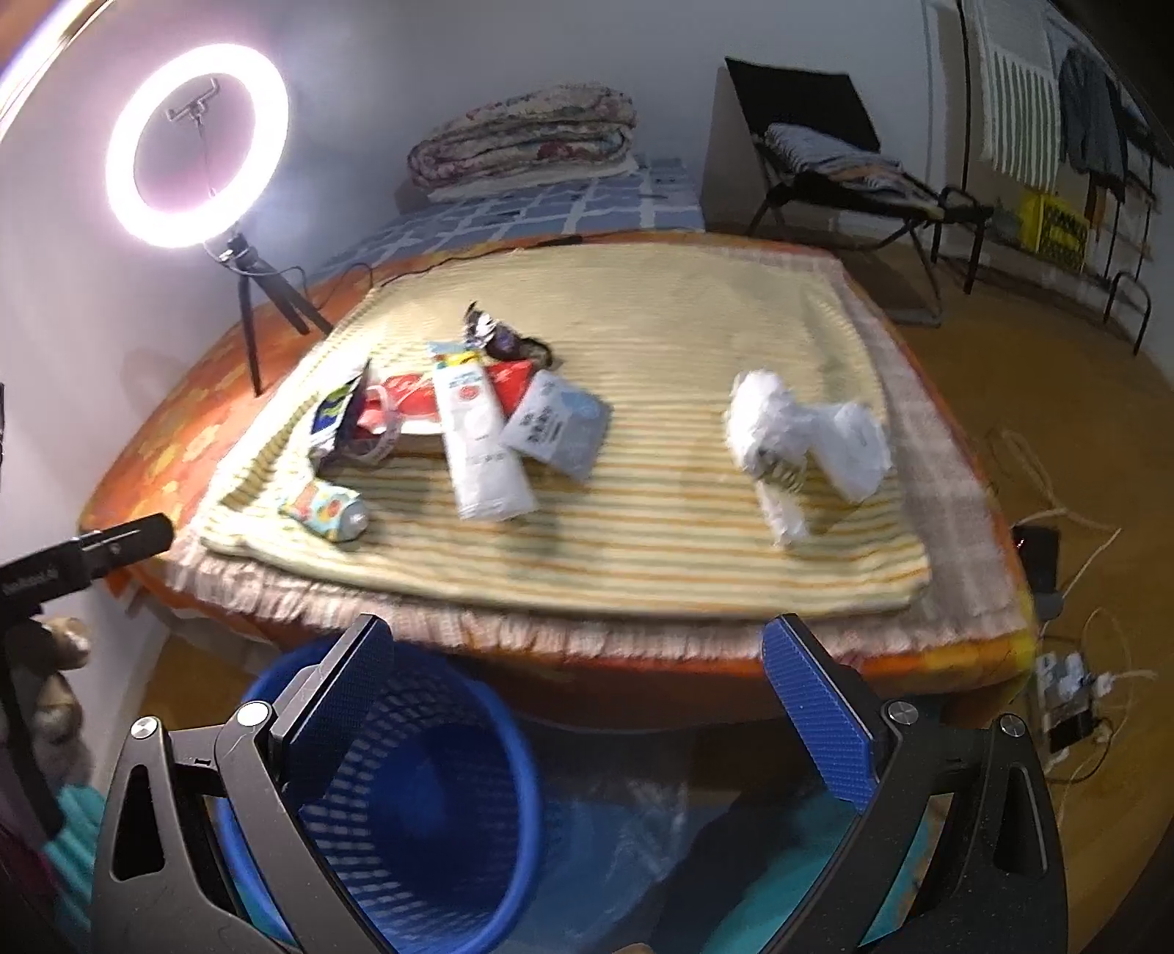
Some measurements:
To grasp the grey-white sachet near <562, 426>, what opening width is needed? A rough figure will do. The grey-white sachet near <562, 426> is approximately 6 cm in width.
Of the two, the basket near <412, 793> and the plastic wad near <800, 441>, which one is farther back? Between the basket near <412, 793> and the plastic wad near <800, 441>, the one lying at greater depth is the basket.
